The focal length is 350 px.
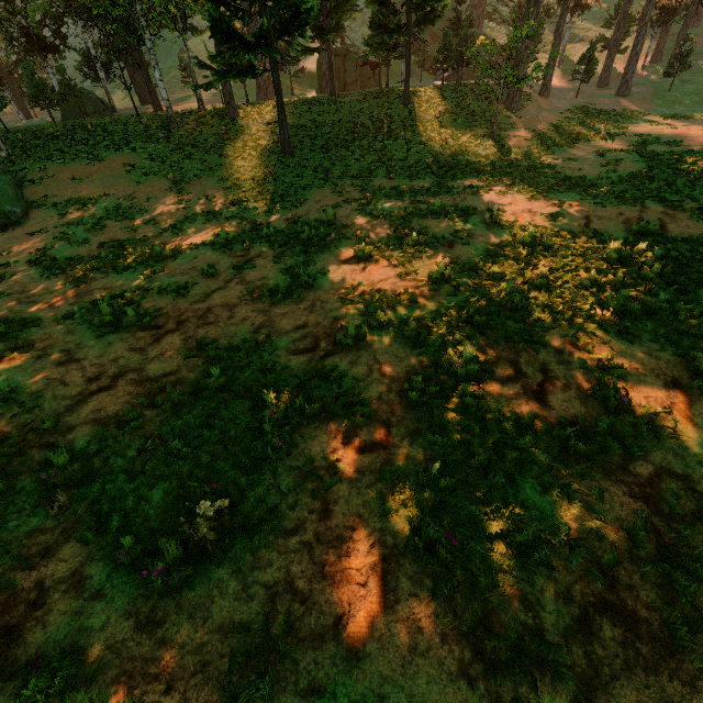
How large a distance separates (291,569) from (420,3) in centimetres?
2907

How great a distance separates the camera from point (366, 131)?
22.2 meters

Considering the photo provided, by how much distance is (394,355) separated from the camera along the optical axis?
24.4 feet

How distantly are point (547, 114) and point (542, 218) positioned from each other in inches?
732

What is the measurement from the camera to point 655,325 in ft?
24.5

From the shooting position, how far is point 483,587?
13.2 feet

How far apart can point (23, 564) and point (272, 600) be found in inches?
134

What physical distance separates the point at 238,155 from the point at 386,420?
65.4 ft

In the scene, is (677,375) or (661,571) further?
(677,375)

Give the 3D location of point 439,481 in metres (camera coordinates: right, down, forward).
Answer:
(1.23, 1.81, 4.88)

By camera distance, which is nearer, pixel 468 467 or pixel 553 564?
pixel 553 564

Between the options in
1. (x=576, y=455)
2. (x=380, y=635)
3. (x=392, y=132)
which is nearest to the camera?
(x=380, y=635)

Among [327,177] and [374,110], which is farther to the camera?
[374,110]

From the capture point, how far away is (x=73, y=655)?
3775 mm

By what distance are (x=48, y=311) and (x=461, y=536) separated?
11.5 metres

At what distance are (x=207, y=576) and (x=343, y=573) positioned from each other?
1.68 meters

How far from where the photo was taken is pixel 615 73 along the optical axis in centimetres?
3634

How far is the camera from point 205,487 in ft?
16.9

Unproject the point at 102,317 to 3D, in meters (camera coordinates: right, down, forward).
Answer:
(-6.30, -0.85, 8.91)

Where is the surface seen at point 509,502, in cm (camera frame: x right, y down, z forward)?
(214, 205, 476)

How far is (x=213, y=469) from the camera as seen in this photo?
5605 millimetres

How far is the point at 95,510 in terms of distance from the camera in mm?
5188

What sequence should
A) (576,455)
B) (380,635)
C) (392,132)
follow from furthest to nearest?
(392,132) → (576,455) → (380,635)
